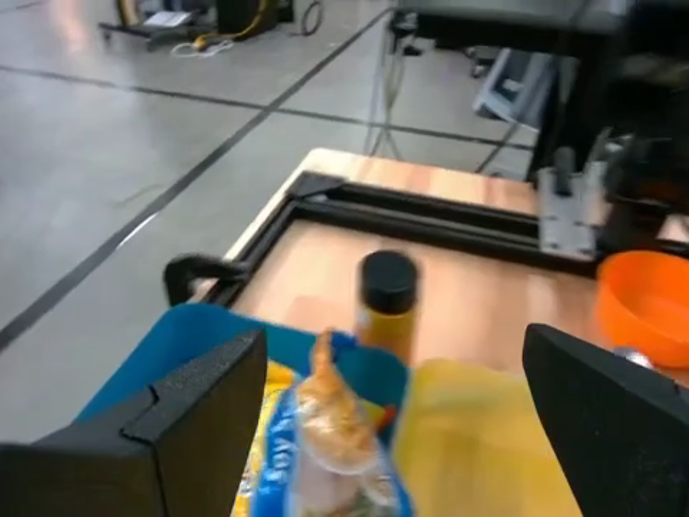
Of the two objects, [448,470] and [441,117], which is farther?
[441,117]

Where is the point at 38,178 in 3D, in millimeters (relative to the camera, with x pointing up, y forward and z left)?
(386, 2273, 1486)

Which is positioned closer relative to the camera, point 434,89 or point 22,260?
point 22,260

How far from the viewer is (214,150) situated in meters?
2.52

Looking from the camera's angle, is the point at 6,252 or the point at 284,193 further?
the point at 6,252

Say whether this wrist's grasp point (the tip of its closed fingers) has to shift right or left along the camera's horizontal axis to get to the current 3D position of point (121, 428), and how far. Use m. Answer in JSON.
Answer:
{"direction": "left", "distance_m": 0.042}

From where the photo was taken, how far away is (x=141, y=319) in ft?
5.13

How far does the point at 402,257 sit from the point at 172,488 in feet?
0.89

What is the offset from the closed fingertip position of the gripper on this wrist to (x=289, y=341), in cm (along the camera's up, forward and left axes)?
(-3.9, 22.5, 5.2)

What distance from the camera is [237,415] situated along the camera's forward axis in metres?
0.09

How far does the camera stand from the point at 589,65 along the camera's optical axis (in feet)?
2.60

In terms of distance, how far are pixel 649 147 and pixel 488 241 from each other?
169mm

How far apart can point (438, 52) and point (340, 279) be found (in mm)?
3975

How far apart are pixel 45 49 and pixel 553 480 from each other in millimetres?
4669

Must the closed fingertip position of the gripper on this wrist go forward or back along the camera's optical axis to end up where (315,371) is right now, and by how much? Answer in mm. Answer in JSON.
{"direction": "forward", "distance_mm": 143}

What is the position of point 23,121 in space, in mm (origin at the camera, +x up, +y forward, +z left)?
(810, 2770, 1894)

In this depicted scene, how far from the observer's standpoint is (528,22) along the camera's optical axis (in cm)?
79.5

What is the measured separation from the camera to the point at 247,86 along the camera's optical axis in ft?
10.65

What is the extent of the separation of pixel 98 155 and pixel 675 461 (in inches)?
110.31

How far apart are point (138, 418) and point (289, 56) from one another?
13.351 feet

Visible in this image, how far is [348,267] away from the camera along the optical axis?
0.48 m

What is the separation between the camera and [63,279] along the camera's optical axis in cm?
171.9

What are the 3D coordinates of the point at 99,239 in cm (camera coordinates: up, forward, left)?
(7.9, 190.4, 99.4)

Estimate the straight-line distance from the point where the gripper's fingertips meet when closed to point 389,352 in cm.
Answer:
21.1

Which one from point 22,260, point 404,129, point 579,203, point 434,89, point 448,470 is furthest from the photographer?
point 434,89

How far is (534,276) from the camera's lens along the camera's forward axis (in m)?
0.48

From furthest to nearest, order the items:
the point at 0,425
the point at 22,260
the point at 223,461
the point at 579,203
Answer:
the point at 22,260
the point at 0,425
the point at 579,203
the point at 223,461
